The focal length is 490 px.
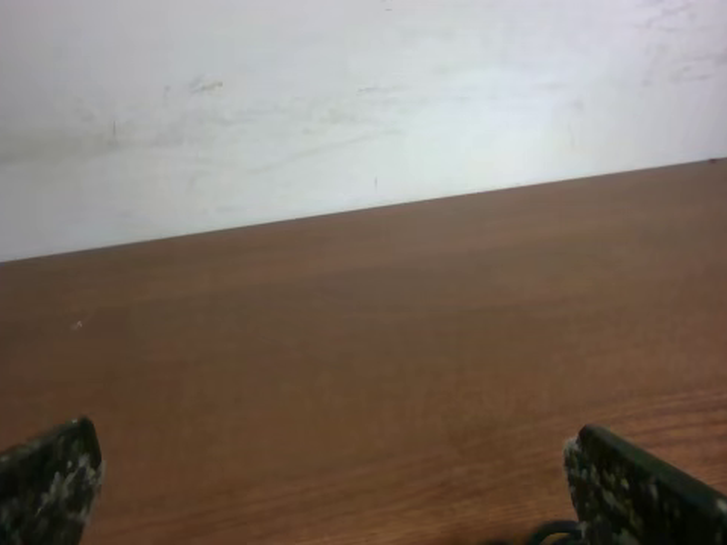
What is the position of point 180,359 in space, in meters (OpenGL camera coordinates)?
(-0.149, -0.071, -0.394)

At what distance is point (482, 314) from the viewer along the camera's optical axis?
1.383 feet

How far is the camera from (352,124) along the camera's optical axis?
0.587m

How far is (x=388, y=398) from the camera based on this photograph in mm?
343

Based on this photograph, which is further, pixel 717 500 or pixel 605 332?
pixel 605 332

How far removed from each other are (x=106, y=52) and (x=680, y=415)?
0.598m

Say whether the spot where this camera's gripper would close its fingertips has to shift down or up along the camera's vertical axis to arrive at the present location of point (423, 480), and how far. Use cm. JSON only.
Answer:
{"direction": "down", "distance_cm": 8.6}

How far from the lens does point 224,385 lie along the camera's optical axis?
36.6 centimetres

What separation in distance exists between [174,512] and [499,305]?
296 mm

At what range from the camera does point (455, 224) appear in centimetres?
57.6

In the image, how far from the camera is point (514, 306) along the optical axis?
43.0 cm

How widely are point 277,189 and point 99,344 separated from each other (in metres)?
0.279

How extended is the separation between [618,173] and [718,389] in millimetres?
425

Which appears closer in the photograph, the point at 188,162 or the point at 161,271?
the point at 161,271

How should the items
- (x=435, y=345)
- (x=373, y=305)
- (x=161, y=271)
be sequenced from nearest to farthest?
1. (x=435, y=345)
2. (x=373, y=305)
3. (x=161, y=271)

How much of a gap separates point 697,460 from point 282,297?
0.334m

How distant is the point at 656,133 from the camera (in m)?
0.668

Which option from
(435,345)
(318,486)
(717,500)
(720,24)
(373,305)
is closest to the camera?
(717,500)

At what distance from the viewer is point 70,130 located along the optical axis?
20.87 inches

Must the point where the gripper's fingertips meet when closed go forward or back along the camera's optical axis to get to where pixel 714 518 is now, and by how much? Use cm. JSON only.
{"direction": "back", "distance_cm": 3.1}

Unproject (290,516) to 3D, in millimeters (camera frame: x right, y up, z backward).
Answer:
(-41, -135, -269)

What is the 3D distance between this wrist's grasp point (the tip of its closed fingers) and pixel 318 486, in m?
0.212

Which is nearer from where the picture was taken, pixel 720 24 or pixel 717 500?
pixel 717 500

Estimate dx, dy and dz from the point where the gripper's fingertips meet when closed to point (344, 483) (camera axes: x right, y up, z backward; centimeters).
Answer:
(-0.7, -8.9, -19.0)

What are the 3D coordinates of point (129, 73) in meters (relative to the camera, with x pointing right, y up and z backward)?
(-0.251, 0.214, -0.515)

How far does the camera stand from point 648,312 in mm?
408

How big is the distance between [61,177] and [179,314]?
0.251m
